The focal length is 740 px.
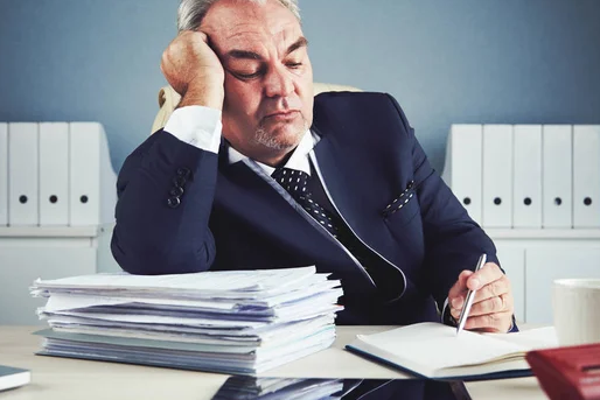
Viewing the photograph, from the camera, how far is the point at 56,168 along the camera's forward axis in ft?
9.34

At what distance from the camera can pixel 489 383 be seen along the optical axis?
31.3 inches

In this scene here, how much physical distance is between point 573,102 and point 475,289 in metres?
2.44

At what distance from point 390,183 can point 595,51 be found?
6.98 ft

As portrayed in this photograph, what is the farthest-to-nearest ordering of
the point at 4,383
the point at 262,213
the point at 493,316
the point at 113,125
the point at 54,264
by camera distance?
the point at 113,125 → the point at 54,264 → the point at 262,213 → the point at 493,316 → the point at 4,383

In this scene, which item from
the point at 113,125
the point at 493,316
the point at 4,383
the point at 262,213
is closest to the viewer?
the point at 4,383

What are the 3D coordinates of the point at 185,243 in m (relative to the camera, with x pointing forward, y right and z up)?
(1.20, -0.19, -0.07)

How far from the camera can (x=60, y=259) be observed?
9.12ft

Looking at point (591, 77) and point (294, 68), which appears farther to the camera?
point (591, 77)

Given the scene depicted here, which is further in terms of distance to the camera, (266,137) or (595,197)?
(595,197)

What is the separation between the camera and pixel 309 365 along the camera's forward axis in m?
0.88

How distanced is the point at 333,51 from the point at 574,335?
2.59 m

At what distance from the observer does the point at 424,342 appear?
3.09 ft

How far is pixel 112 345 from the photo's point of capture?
0.92 m

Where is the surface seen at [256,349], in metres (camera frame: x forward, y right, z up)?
(0.83, -0.05, -0.17)

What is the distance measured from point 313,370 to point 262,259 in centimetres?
60

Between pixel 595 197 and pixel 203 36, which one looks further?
pixel 595 197

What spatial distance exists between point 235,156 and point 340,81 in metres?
1.93

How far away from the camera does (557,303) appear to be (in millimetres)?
848

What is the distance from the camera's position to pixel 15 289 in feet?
9.19

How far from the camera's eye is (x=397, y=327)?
3.90 feet

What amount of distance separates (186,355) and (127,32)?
104 inches

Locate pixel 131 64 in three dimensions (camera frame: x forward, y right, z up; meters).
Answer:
(3.28, -0.74, 0.60)
